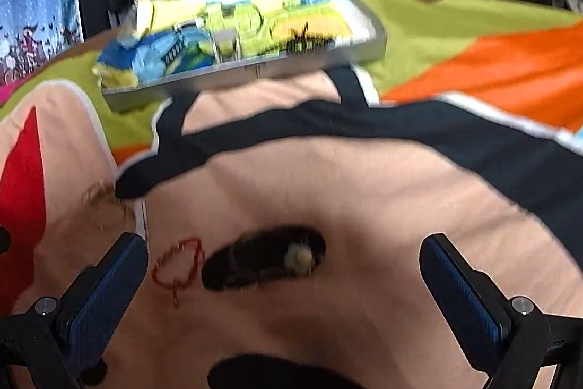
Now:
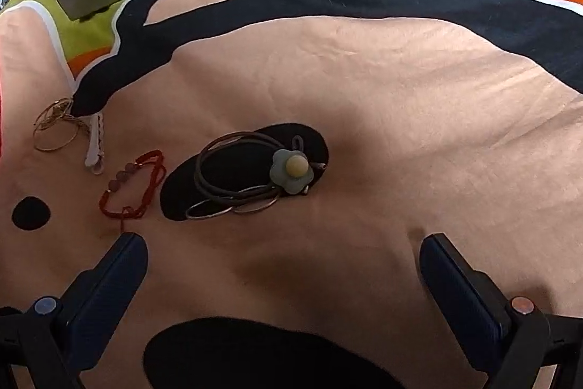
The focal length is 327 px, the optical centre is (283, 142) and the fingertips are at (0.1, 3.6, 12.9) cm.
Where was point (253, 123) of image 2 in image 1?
[271, 223]
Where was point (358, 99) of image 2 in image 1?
[348, 208]
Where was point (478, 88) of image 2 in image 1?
[435, 201]
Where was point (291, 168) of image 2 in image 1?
[299, 256]
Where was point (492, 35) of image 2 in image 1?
[454, 155]
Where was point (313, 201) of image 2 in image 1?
[314, 281]
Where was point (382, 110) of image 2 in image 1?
[365, 217]
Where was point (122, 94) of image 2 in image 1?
[163, 188]
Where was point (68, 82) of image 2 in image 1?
[110, 167]
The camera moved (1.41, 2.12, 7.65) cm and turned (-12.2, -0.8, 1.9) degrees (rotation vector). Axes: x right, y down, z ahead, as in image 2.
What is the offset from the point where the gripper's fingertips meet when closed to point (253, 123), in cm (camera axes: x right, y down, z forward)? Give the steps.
Match in image 1: (271, 223)
Lens distortion: too large to triangulate
Depth ≈ 20.4 cm
Right of the camera = (x - centre x) × depth / focal length = (253 - 283) × 20.4 / 327 = -1.9 cm
Down from the camera = (y - centre y) × depth / focal length = (123 - 142) × 20.4 / 327 = -1.2 cm
From the fingertips = (right, down, depth) - fingertips = (-1.9, -1.2, 20.4) - (0.1, 3.6, 12.9) = (-2.0, -4.8, 7.5) cm
Between the fingers? no
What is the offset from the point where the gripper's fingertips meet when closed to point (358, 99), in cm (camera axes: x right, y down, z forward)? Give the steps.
Match in image 1: (348, 208)
Lens distortion: too large to triangulate
Depth ≈ 18.5 cm
Right of the camera = (x - centre x) × depth / focal length = (358 - 283) × 18.5 / 327 = 4.2 cm
Down from the camera = (y - centre y) × depth / focal length = (99 - 142) × 18.5 / 327 = -2.4 cm
From the fingertips = (right, down, depth) - fingertips = (4.2, -2.4, 18.5) - (0.1, 3.6, 12.9) = (4.1, -6.0, 5.6) cm
Between the fingers? no
